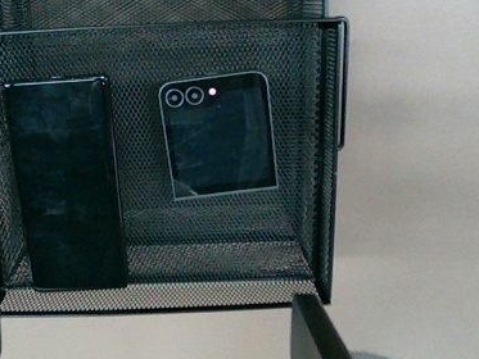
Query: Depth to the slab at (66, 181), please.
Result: Roughly 13.3 inches.
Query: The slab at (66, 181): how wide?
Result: Roughly 2.7 inches.
